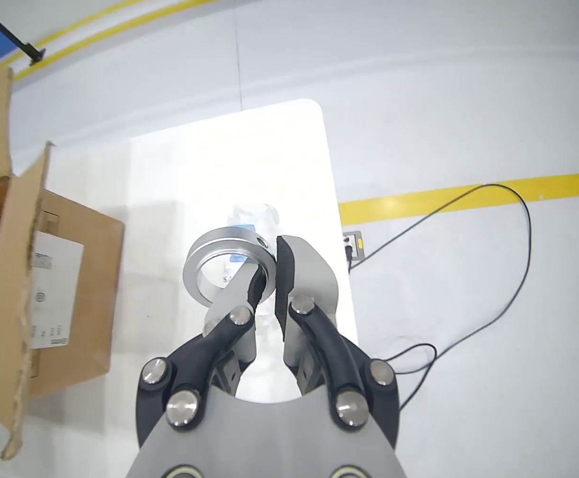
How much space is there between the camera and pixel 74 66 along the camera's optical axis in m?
1.41

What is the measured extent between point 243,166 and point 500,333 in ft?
3.23

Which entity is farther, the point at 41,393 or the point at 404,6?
the point at 404,6

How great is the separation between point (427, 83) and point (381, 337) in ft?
3.71

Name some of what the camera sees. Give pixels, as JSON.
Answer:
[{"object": "metal ring", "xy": [225, 238]}]

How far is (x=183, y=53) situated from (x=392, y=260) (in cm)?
162.8

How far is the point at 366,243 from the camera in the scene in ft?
2.96

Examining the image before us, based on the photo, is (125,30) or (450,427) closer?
(450,427)

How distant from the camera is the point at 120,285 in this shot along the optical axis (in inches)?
12.96

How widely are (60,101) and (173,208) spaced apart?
188.4 centimetres

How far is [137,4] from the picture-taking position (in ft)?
4.75

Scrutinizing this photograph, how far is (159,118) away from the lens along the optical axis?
1.19 m

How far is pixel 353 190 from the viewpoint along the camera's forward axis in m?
0.96

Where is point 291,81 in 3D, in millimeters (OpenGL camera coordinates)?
(9, 795, -1143)

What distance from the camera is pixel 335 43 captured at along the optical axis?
45.66 inches

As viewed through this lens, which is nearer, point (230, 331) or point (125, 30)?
point (230, 331)

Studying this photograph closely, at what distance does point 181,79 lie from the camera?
1.25 metres

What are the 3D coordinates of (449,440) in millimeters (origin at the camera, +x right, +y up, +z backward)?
(511, -641, -699)
